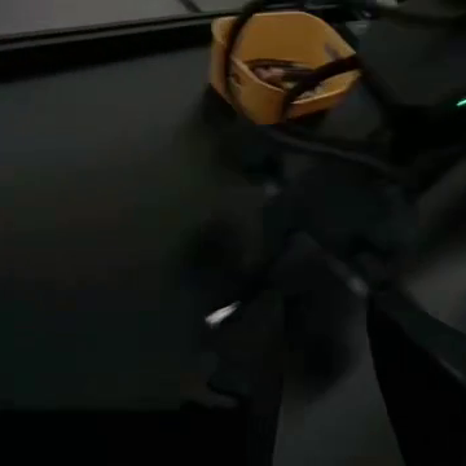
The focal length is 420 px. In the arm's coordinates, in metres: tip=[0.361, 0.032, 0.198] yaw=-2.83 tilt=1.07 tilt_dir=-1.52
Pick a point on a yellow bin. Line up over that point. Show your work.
Yellow bin: pixel (288, 34)
Going straight down, the gripper lands at: (164, 448)
Gap right in the image ≈ 0.047 m
Gap up in the image ≈ 0.414 m
Image right, in the arm's axes = (cos(yaw), sin(yaw)) = (cos(-2.83), sin(-2.83)) = (-0.952, -0.307)
Image up, in the arm's axes = (-sin(yaw), cos(yaw)) = (0.307, -0.952)
Move = gap right × image right + gap up × image up = 0.047 × (-0.952, -0.307) + 0.414 × (0.307, -0.952) = (0.082, -0.409) m
Goal = tip + move = (0.361, 0.032) + (0.082, -0.409) = (0.443, -0.377) m
Length of the move = √(0.082² + (-0.409)²) = 0.417 m
Already lined up (within 0.02 m)? 0.417 ≥ 0.02, so no
